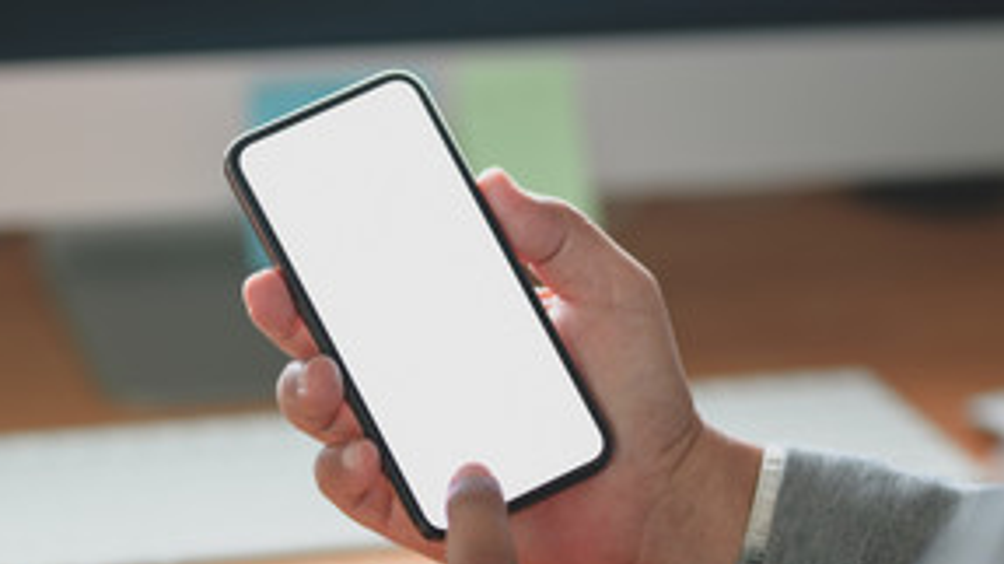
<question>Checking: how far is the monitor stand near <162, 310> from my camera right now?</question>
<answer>1.60 m</answer>
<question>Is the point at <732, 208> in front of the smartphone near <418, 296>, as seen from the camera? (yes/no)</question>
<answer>No</answer>
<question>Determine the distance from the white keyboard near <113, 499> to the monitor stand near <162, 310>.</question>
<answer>0.19 m</answer>
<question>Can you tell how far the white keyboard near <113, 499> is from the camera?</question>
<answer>1.42 m</answer>
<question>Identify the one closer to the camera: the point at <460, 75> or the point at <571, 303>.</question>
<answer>The point at <571, 303></answer>
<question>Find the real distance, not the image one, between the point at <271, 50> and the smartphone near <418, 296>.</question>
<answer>0.30 m</answer>
